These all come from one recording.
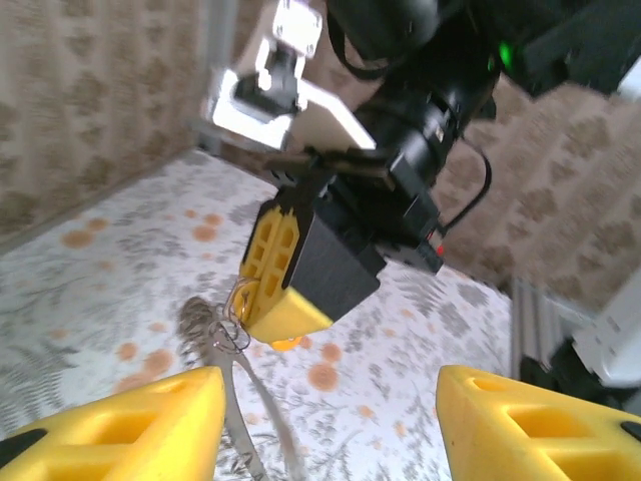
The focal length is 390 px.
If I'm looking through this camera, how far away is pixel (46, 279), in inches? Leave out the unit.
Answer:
19.9
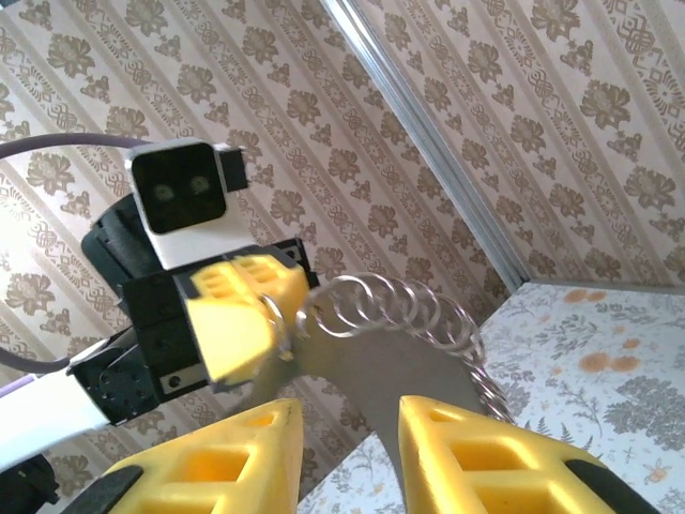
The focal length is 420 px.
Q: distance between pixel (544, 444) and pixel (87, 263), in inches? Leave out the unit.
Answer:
30.6
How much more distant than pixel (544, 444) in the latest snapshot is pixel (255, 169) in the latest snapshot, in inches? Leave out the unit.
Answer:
28.0
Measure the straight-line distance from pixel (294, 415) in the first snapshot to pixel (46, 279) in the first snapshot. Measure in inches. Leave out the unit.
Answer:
14.4
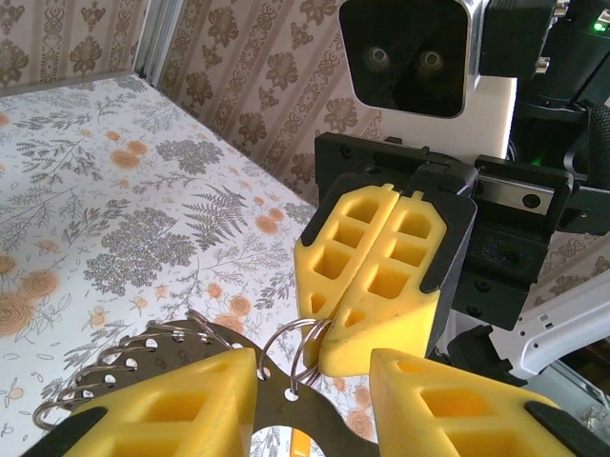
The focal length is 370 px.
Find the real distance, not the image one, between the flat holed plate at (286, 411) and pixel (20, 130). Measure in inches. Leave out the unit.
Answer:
22.8
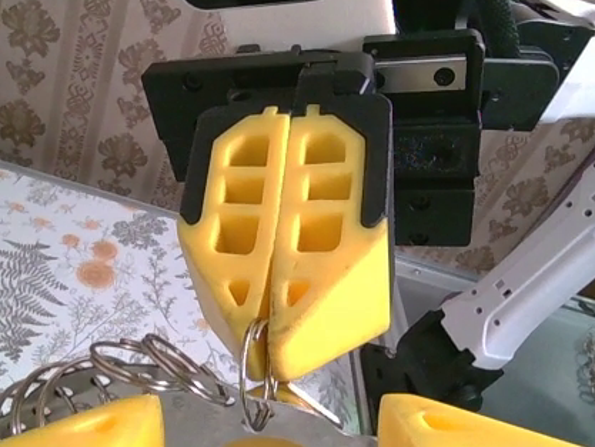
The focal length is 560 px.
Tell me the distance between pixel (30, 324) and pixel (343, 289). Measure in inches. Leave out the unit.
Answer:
19.3
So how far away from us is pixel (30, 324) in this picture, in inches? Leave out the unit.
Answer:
20.5
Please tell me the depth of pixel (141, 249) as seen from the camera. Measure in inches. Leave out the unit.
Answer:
26.0
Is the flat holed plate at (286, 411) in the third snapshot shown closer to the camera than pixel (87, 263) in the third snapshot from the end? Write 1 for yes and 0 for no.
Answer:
1
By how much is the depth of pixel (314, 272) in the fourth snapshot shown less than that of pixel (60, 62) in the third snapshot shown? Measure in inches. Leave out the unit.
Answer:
19.3
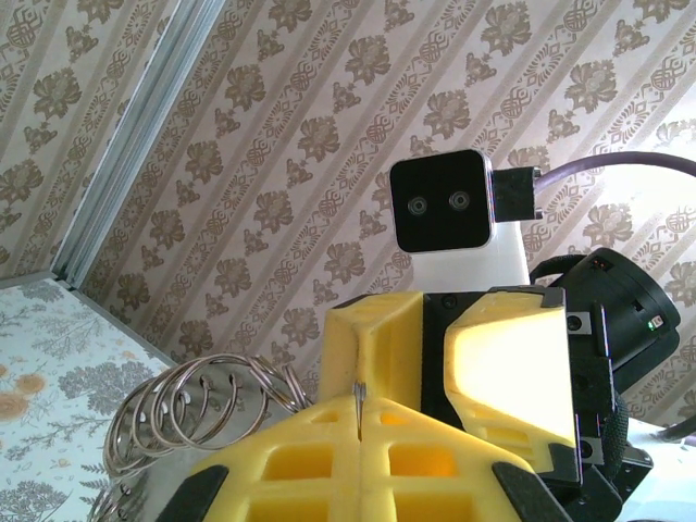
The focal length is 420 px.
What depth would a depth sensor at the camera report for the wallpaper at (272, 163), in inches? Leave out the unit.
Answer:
26.4
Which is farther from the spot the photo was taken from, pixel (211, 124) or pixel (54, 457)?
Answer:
pixel (211, 124)
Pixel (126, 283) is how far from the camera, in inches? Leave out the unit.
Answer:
29.7
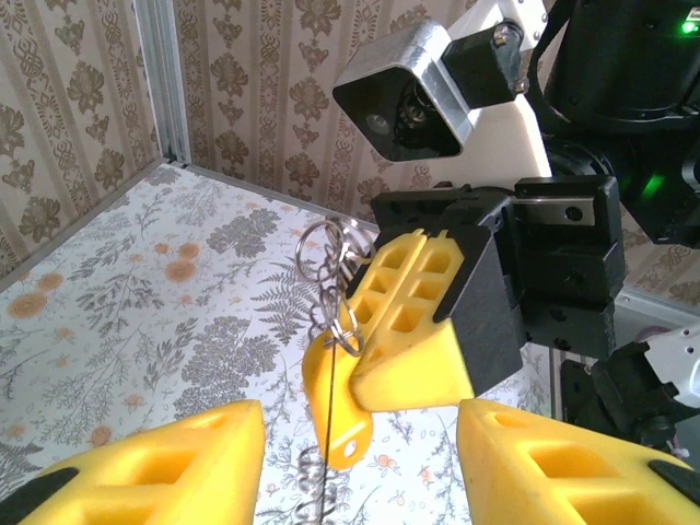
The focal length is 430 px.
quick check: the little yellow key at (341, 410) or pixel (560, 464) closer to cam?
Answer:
pixel (560, 464)
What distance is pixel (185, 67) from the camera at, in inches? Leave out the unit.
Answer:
28.2
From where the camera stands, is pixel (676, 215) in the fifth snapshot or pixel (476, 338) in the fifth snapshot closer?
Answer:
pixel (476, 338) in the fifth snapshot
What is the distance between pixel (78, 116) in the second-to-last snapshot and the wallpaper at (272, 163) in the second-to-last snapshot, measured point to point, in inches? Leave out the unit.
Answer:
10.8
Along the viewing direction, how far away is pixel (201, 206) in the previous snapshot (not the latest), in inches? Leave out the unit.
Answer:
27.7
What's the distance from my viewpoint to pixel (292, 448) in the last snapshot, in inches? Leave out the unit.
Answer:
18.0
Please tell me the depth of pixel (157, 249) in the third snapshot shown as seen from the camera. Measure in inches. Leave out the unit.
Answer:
18.9
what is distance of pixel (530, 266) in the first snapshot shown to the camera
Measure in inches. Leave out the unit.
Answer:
30.2
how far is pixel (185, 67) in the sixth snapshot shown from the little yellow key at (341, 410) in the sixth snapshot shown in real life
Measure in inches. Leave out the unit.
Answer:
29.5
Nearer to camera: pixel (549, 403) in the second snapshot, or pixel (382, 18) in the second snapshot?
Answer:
pixel (549, 403) in the second snapshot
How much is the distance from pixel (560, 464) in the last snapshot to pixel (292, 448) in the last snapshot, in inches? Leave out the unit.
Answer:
16.9
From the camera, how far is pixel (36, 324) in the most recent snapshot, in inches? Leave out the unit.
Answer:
20.0
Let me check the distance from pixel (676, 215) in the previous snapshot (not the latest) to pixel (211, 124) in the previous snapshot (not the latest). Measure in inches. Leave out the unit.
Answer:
27.7
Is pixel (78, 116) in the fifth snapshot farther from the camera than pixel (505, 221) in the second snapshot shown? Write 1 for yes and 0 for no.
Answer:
0
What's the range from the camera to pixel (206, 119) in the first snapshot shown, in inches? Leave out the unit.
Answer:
6.1
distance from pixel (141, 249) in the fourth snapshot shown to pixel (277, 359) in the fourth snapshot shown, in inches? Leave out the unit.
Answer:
22.6
